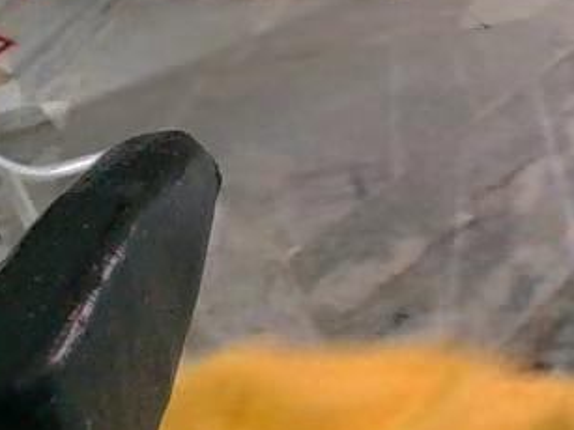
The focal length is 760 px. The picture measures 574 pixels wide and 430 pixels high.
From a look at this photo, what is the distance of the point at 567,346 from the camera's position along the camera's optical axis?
93.0cm

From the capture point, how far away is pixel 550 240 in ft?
3.418

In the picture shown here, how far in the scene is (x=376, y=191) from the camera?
1154 mm

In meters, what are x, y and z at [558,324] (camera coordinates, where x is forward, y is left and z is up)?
(0.952, -0.346, -0.141)

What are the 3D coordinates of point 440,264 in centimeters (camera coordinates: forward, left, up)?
(104.4, -21.2, -6.9)

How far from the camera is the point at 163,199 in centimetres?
8.4

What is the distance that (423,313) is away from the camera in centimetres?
99.4

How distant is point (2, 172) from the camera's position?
3.576 feet

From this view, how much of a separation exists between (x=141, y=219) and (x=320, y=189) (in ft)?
3.608

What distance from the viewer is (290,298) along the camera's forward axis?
3.427ft

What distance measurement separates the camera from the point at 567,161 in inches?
44.90

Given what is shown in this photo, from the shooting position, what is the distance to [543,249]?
1.034m

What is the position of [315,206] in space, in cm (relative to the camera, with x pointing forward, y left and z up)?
(115.2, -4.3, 1.3)
